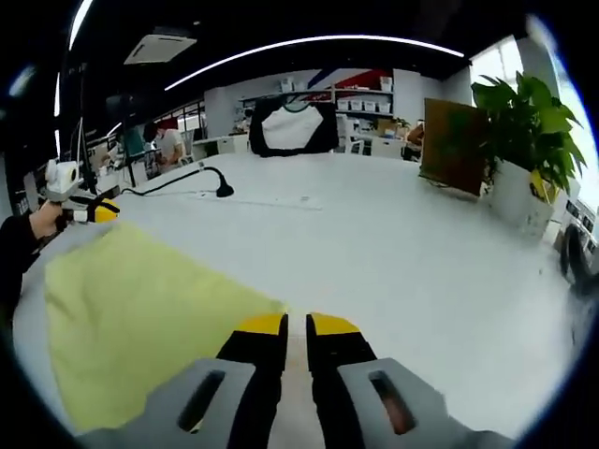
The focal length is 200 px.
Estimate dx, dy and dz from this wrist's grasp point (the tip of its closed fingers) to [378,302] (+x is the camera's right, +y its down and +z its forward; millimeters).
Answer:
(57, 11, 19)

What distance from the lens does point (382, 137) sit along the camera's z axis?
2322 millimetres

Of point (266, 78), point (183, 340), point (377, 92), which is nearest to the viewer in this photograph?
point (183, 340)

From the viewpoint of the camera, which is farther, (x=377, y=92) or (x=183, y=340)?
(x=377, y=92)

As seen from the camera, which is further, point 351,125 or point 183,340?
point 351,125

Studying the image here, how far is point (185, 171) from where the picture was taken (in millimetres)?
685

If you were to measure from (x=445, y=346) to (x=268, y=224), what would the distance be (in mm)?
253

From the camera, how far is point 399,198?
1.134 ft

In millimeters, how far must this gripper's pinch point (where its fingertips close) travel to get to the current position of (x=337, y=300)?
35

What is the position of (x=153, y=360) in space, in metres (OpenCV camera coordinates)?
(-0.102, 0.097, 0.086)

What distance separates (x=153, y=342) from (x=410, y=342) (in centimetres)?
19.2

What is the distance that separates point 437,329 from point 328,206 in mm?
246

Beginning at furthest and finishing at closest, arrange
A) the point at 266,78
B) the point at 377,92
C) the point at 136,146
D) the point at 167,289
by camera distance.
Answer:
1. the point at 266,78
2. the point at 377,92
3. the point at 136,146
4. the point at 167,289

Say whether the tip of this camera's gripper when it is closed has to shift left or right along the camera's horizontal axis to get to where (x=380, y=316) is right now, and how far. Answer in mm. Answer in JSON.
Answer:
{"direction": "right", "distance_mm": 54}

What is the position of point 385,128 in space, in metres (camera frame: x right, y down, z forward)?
(1.225, -1.330, 2.336)

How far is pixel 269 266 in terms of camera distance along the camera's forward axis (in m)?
0.196

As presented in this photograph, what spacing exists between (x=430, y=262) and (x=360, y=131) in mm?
2921

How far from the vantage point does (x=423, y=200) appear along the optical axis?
340 millimetres

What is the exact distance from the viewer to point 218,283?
16.6 centimetres

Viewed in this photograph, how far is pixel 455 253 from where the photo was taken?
190mm

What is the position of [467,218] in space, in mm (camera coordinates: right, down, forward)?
(318, -10, 267)

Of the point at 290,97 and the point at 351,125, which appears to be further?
the point at 290,97

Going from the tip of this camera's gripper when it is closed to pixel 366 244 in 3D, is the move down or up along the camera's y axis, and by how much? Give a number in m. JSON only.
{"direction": "up", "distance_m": 0.031}

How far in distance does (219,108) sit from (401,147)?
18.267 ft

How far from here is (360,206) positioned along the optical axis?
12.53 inches

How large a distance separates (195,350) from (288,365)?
6.5 centimetres

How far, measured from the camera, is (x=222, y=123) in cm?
536.9
